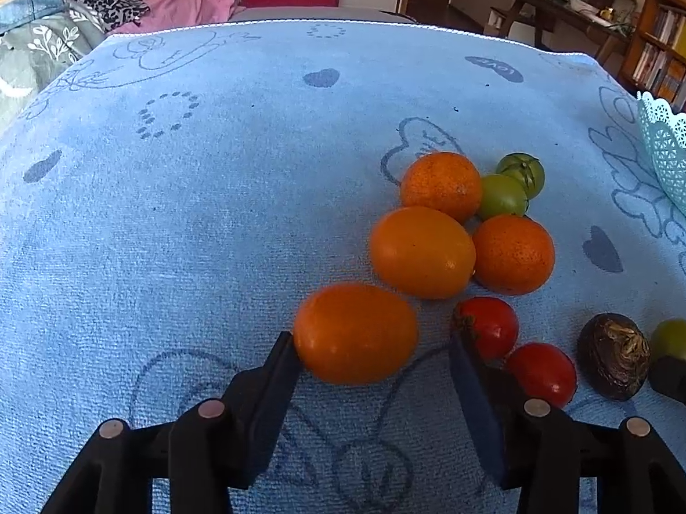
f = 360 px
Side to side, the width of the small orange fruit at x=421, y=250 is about 0.042 metres.
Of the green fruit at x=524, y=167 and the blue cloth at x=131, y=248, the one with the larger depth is the green fruit.
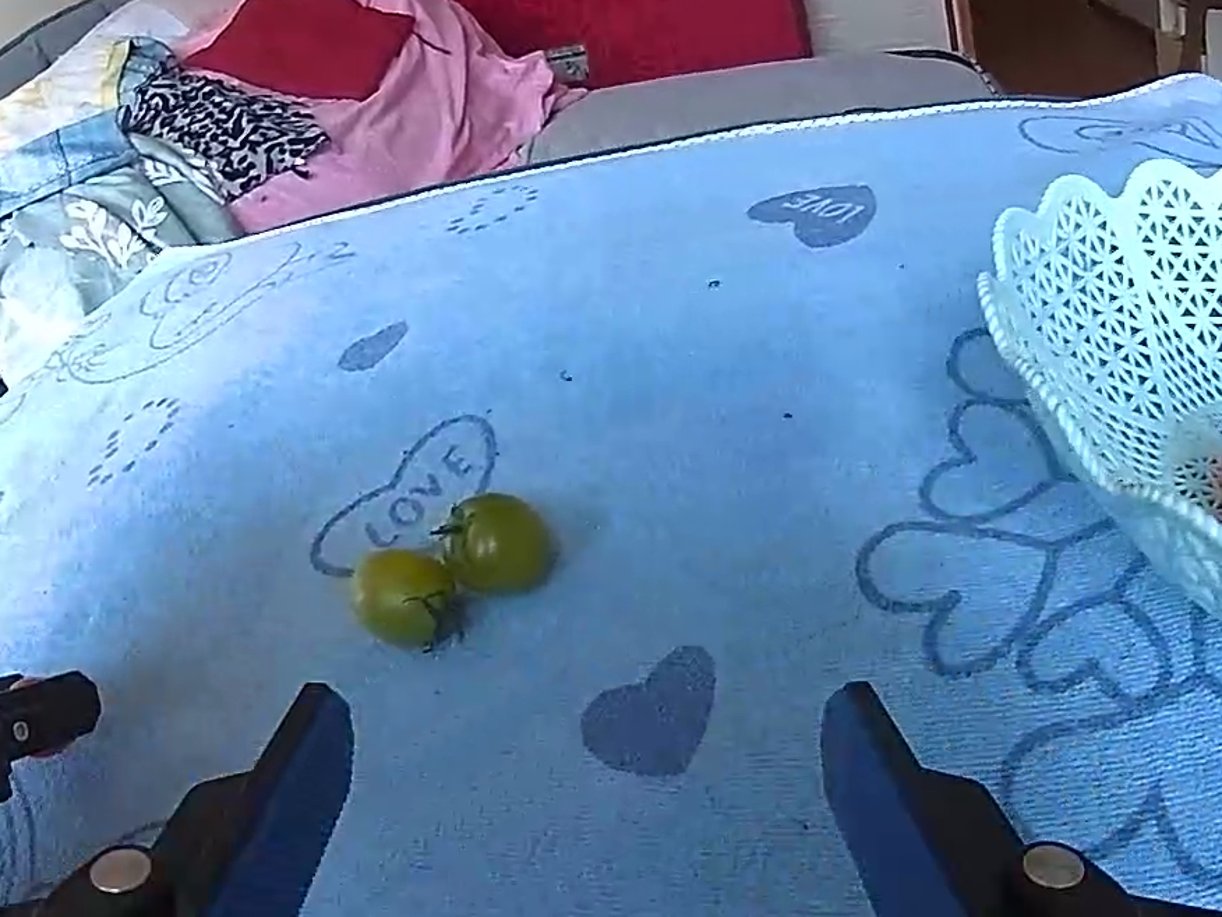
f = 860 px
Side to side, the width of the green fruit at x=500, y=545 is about 0.028 metres.
